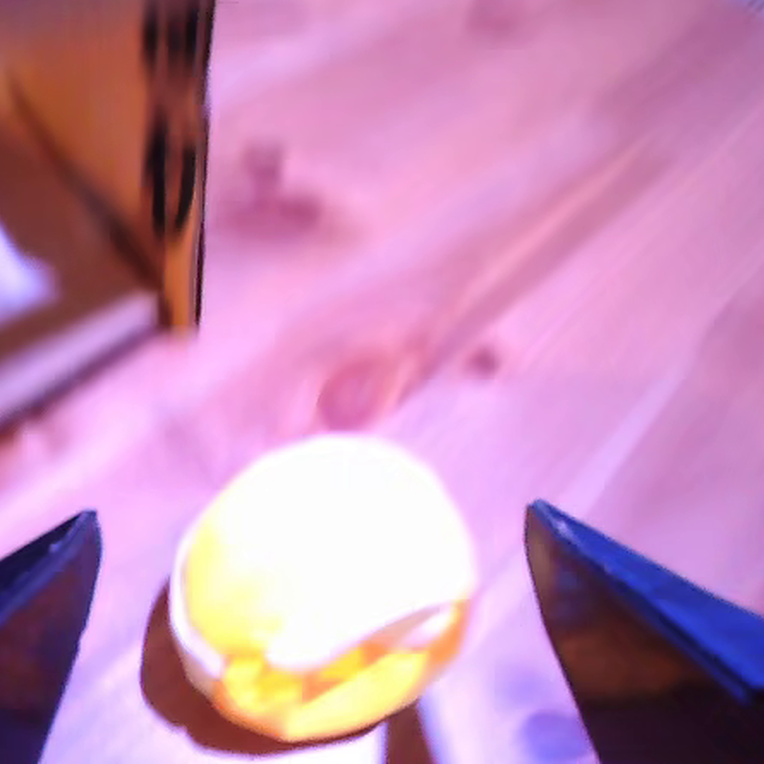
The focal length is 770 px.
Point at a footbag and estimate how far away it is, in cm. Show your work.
Location: (321, 586)
Edges: (224, 489), (423, 688)
Apparent span = sqrt((423 - 224)**2 + (688 - 489)**2) = 281 px
Real span ~ 5.2 cm
Distance = focal length * real span / apparent span = 770 * 5.2 / 281 = 14.2 cm
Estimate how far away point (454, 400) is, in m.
0.214
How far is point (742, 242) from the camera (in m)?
0.276
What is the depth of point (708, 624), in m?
0.086
